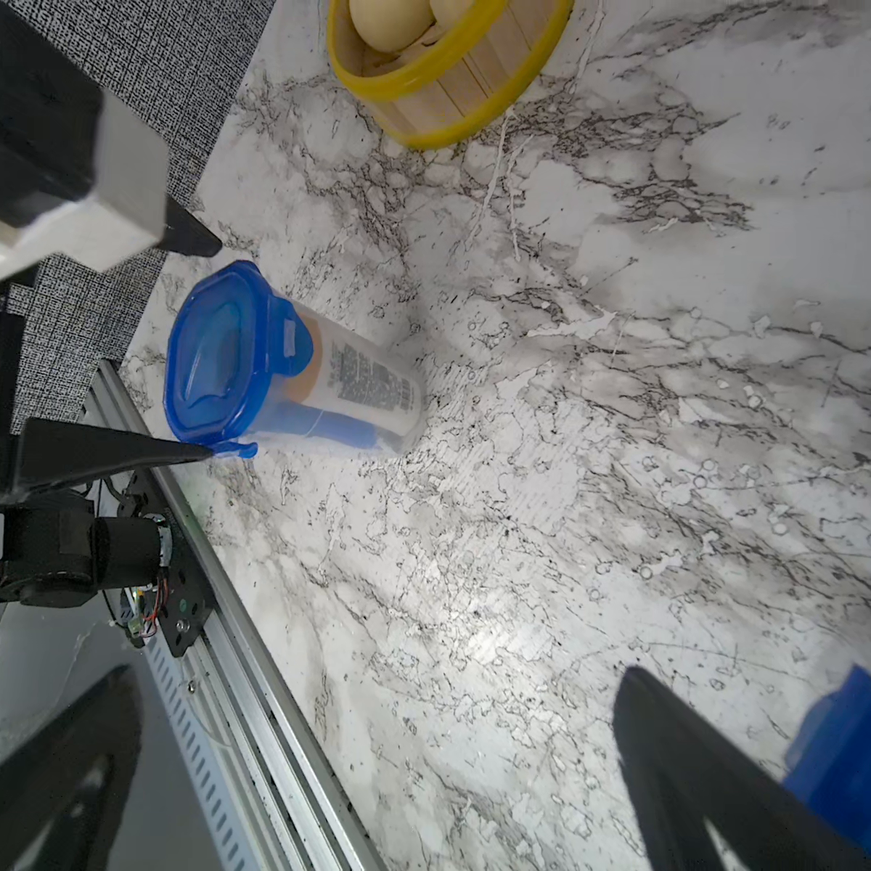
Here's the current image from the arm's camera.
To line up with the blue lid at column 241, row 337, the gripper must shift left.
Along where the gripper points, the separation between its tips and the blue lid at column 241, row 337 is 0.15 m.
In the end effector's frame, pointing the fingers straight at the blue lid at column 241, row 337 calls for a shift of 0.07 m left and 0.02 m up.
